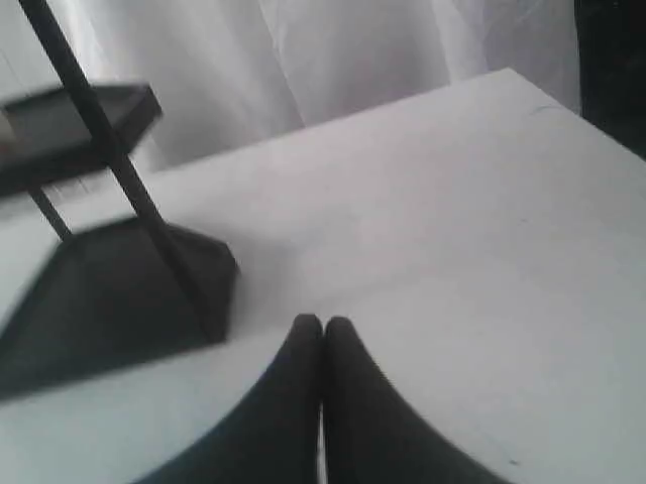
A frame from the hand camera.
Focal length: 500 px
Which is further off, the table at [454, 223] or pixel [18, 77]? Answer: It would be pixel [18, 77].
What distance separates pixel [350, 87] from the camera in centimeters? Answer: 80.3 cm from the camera.
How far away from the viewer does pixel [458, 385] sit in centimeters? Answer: About 29.7 cm from the camera.
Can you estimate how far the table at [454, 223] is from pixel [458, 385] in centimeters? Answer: My estimate is 16.9 cm.
